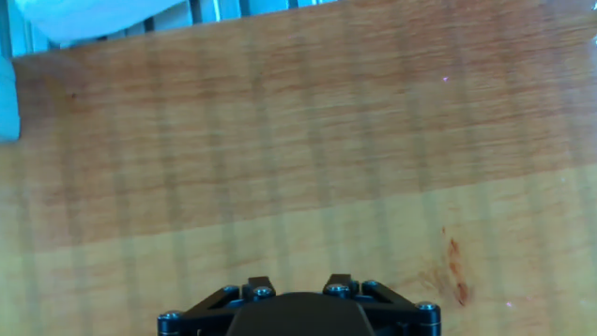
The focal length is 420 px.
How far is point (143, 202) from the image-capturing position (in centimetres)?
34.2

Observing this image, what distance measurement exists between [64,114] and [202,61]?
121 mm

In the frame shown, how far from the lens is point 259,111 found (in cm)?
34.4

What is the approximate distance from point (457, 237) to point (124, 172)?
0.888 feet

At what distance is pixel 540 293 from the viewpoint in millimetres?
326

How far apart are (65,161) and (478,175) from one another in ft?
1.087

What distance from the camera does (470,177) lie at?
33.5cm

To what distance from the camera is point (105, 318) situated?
0.335 m

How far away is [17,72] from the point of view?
35.4 cm

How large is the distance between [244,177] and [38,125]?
0.572 ft

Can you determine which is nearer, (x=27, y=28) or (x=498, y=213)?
(x=498, y=213)

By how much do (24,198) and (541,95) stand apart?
1.386 ft

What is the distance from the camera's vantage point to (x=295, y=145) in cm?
34.1

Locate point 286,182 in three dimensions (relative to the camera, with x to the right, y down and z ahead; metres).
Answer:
(-0.009, 0.012, 0.339)

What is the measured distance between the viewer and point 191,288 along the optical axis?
335mm

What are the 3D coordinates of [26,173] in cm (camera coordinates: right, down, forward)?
(-22.1, 0.4, 34.7)

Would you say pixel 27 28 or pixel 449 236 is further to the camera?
pixel 27 28

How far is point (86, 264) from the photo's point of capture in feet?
1.113

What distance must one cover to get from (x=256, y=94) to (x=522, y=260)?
247 mm

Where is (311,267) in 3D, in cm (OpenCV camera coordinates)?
(1.0, 7.8, 33.3)
